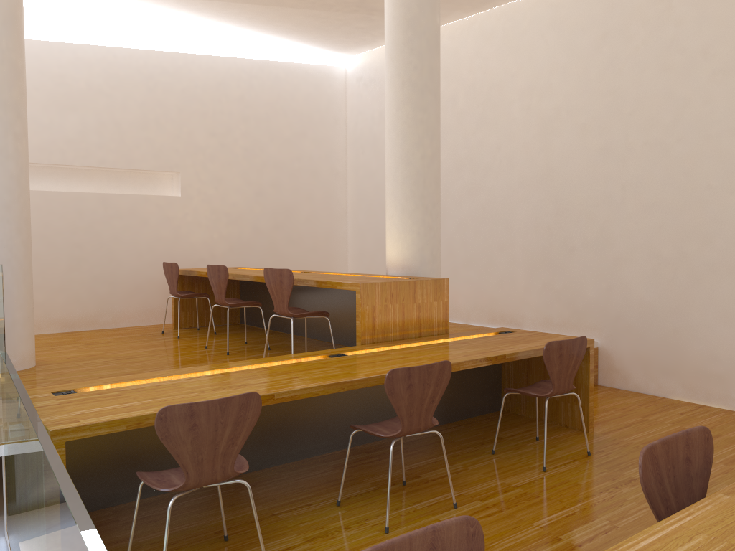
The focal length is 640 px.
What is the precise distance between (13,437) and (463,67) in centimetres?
562

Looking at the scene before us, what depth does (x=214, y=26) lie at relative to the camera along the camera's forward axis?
6.96 metres

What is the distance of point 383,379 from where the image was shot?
119 inches

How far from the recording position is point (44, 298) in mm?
6149

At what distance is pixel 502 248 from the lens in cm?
625

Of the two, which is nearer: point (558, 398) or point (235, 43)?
point (558, 398)

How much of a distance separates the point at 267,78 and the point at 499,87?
2.85 m

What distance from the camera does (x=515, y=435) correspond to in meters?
4.05

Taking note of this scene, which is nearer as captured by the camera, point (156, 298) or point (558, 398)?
point (558, 398)

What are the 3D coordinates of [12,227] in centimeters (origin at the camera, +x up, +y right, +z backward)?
(32, -240, -430)

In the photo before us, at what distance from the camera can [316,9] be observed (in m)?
6.35

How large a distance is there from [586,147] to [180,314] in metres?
4.18

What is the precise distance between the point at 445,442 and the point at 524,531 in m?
1.23

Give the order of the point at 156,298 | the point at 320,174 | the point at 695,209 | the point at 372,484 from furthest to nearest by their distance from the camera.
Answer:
the point at 320,174 → the point at 156,298 → the point at 695,209 → the point at 372,484

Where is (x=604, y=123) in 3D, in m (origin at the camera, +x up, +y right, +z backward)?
(1.28, 1.99, -5.33)

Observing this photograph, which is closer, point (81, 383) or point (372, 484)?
point (81, 383)

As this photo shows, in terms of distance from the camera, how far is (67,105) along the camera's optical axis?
20.4 ft

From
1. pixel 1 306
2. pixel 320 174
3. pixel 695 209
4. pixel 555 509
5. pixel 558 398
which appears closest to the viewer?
pixel 1 306

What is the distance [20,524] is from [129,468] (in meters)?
0.97

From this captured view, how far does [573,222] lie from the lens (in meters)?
5.60

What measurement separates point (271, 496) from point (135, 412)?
100cm

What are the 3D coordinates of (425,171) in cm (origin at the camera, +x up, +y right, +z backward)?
(78, 44, -477)

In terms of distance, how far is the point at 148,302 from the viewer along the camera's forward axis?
676 cm
